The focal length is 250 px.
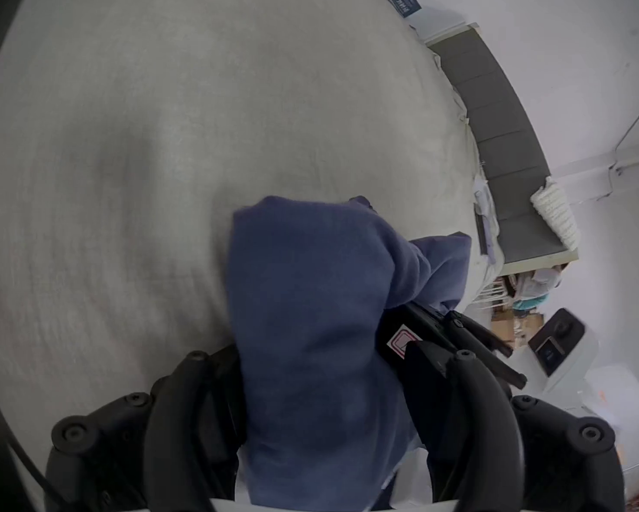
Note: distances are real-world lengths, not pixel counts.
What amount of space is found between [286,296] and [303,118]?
0.114 m

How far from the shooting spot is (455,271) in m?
0.144

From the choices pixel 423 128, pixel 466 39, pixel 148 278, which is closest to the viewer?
pixel 148 278

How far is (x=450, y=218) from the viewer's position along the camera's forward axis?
370 mm

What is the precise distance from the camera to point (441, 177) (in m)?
0.370

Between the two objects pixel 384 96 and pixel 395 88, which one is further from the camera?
pixel 395 88

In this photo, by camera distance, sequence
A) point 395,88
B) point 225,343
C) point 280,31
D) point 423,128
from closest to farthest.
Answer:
point 225,343, point 280,31, point 395,88, point 423,128

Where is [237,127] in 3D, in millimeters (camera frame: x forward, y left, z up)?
(104, 41, 61)

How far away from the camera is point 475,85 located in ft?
2.387

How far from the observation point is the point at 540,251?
2.043 ft

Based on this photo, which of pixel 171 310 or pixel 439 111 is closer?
pixel 171 310

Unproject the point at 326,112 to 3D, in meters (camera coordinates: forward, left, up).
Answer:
(0.159, -0.004, 0.104)

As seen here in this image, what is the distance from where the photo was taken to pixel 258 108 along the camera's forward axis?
0.114m

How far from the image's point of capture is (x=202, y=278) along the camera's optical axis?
0.296 feet

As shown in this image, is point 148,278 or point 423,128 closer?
point 148,278

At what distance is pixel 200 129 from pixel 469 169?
0.764m

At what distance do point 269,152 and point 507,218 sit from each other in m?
0.914

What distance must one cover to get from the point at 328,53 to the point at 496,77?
40.95 inches

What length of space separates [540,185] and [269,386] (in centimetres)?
99.5

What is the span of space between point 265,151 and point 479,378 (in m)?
0.135

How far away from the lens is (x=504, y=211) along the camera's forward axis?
70.7cm

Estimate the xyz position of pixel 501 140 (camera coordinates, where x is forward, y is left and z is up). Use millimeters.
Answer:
(693, -690, 430)

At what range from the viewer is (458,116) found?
712mm
